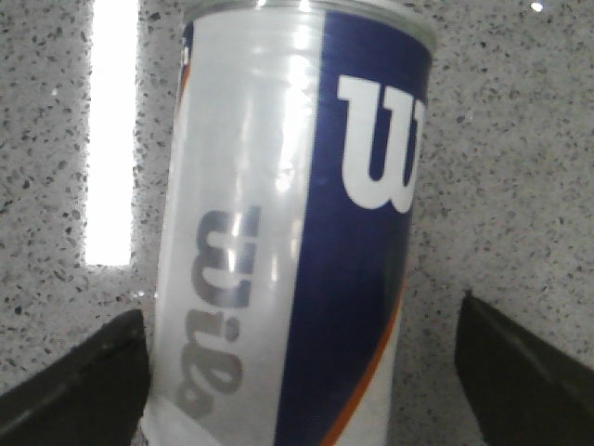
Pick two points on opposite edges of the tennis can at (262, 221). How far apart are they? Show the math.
Physical span ~ 5.2 cm
Endpoints: (165, 211), (407, 237)
Span in pixels = sqrt((407 - 165)**2 + (237 - 211)**2) = 243 px
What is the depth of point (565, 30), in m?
0.18
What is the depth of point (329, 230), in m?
0.09
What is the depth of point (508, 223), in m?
0.18
